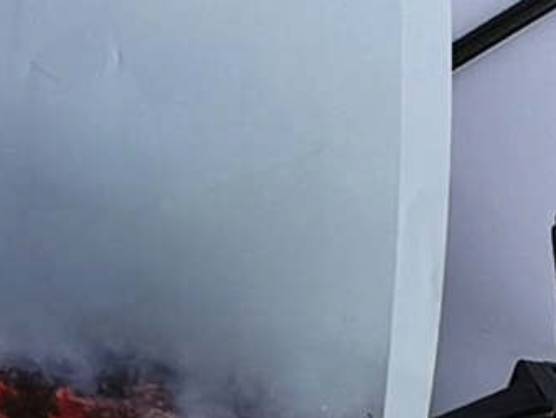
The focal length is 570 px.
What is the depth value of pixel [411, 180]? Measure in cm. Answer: About 18.2 centimetres from the camera.
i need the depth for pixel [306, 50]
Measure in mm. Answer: Approximately 187 millimetres.
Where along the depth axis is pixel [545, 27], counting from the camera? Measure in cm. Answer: About 78.7 centimetres from the camera.
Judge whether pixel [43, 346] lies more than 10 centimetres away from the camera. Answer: Yes.
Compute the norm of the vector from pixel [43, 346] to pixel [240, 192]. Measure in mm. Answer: It's about 105 millimetres.
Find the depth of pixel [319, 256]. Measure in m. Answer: Maybe 0.191 metres.
